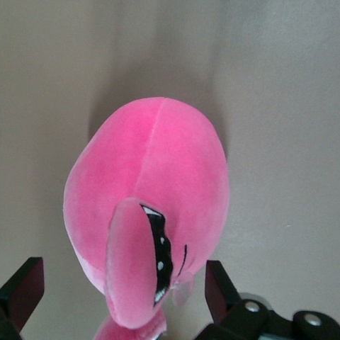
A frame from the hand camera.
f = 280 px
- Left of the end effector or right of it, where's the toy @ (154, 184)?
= right
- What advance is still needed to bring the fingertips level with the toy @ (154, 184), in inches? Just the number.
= 0.3
